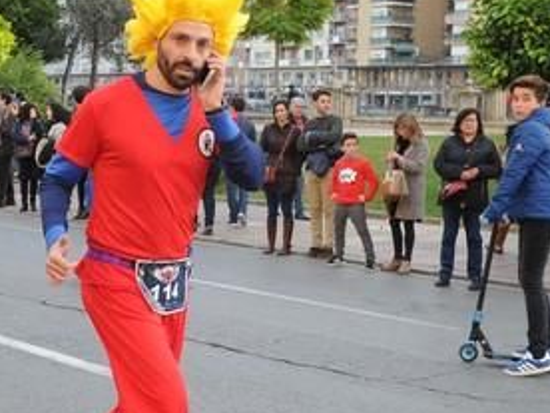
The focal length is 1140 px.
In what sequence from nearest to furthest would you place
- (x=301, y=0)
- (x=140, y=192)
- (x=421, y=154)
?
(x=140, y=192) → (x=421, y=154) → (x=301, y=0)

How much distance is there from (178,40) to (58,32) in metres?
55.2

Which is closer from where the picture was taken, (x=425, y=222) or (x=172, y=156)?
(x=172, y=156)

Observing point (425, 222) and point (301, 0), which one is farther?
point (301, 0)

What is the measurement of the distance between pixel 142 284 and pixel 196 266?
9.14 metres

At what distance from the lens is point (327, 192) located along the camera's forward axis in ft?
48.4

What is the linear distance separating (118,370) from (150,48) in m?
1.18

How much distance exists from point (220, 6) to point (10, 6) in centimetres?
4483

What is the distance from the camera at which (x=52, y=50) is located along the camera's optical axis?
2333 inches

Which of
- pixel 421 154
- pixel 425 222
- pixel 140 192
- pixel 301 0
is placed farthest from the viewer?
pixel 301 0

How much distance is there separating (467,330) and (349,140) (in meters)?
4.76

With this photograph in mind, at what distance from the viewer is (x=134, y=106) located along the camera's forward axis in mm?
4067

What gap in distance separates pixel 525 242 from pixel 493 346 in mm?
1206

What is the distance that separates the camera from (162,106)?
4.10 m

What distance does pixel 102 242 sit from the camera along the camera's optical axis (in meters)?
4.03

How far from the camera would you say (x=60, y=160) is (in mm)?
4159

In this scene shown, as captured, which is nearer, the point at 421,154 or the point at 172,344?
the point at 172,344

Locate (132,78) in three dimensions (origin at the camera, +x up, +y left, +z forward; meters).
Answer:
(0.46, 0.52, 4.13)

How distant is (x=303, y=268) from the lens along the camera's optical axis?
1341cm

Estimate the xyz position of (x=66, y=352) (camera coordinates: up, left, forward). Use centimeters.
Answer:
(-100, 142, 771)

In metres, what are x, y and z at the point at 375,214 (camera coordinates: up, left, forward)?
(-0.14, -1.68, 19.41)

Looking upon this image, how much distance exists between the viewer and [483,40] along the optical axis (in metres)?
15.0

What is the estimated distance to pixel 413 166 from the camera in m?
13.4
